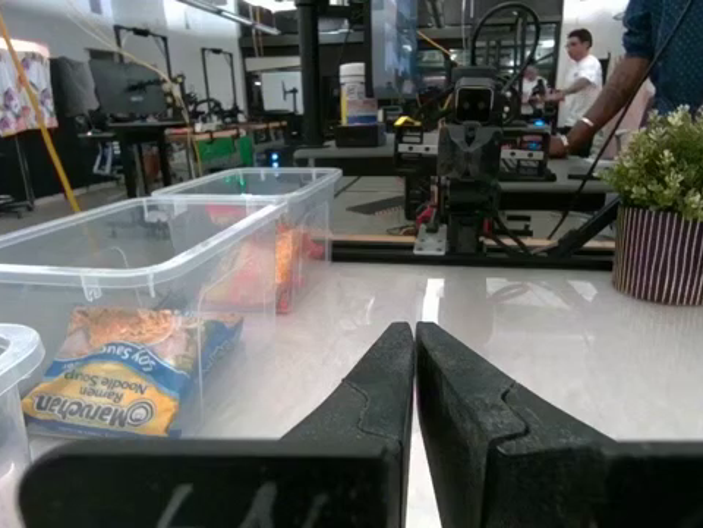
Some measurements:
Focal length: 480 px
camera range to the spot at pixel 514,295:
24.1 in.
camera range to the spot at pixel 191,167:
153.2 in.
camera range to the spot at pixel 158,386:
14.5 in.
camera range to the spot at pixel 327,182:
25.8 in.
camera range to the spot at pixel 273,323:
21.2 in.
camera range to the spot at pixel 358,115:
51.1 in.
